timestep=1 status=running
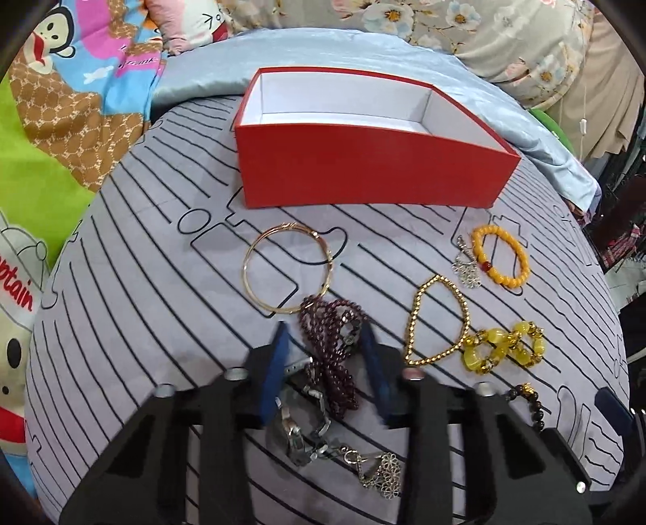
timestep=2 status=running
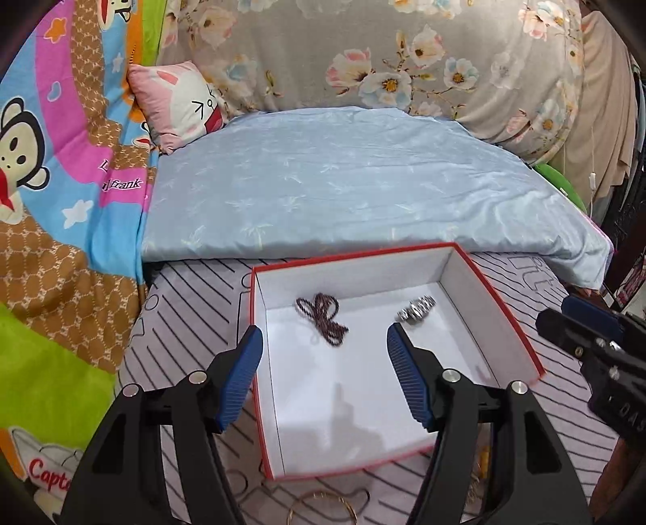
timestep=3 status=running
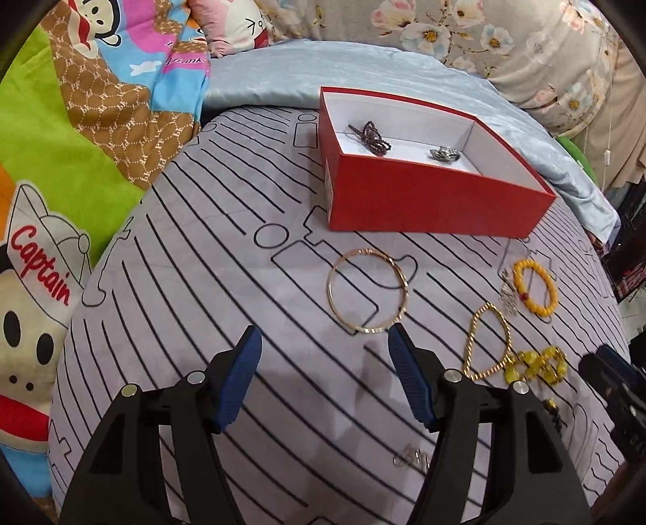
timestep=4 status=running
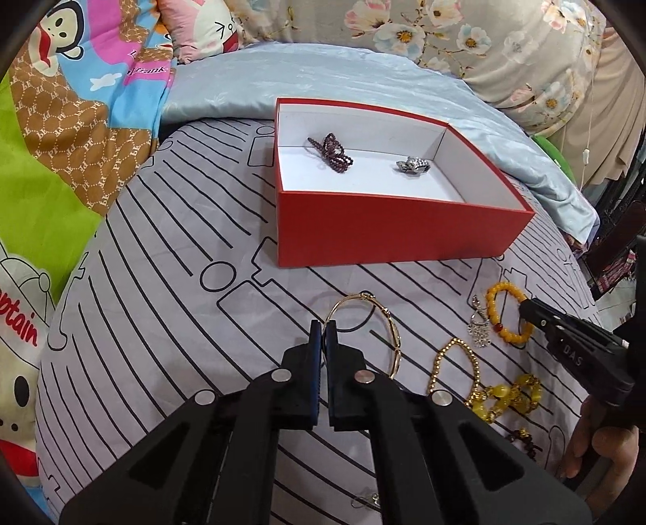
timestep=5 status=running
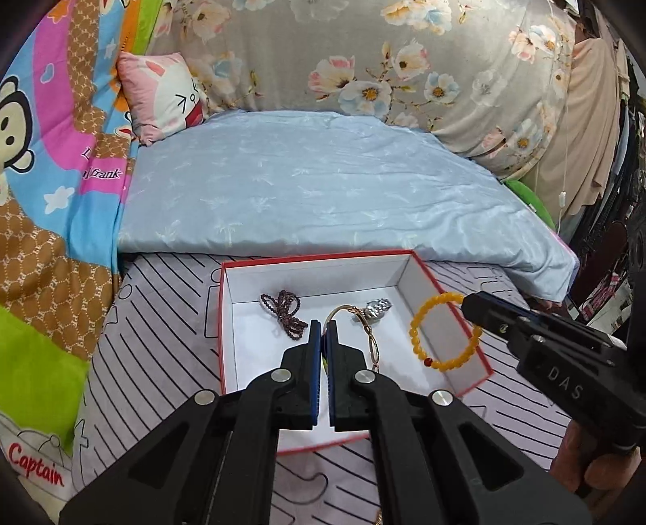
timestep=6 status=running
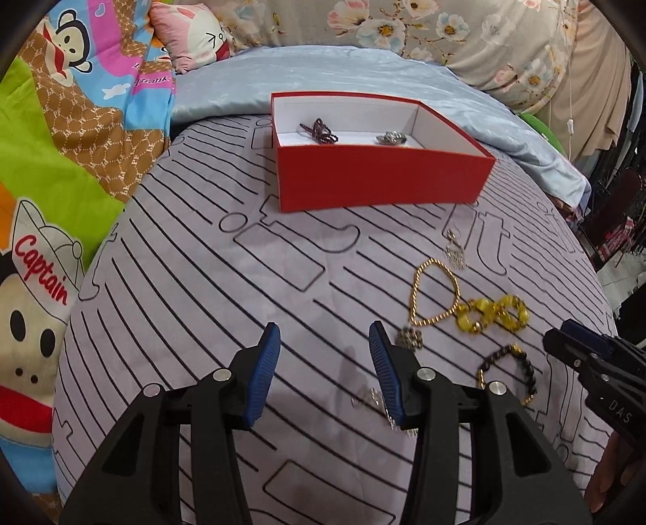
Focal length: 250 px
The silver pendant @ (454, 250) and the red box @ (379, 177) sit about 95 millimetres from each other.
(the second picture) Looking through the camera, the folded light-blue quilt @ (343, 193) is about 392 millimetres away.
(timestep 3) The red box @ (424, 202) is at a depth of 166 millimetres.
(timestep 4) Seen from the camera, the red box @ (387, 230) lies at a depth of 155 millimetres.
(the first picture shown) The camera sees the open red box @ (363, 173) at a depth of 159 millimetres.
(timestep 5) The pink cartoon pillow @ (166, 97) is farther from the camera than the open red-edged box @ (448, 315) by 288 millimetres.
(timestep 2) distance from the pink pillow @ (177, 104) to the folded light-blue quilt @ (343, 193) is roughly 627 millimetres
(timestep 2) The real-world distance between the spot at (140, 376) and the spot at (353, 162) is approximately 522 millimetres.
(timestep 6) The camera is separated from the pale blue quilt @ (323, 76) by 449 millimetres.
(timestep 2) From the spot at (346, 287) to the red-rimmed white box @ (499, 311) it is 165 millimetres.
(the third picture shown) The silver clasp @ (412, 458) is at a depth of 100 millimetres.
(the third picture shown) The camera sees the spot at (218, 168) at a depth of 224 millimetres.
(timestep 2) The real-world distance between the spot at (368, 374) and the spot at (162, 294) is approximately 266 millimetres.
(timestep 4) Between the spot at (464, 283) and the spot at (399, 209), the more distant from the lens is the spot at (464, 283).
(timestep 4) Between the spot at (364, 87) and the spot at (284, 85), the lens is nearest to the spot at (284, 85).
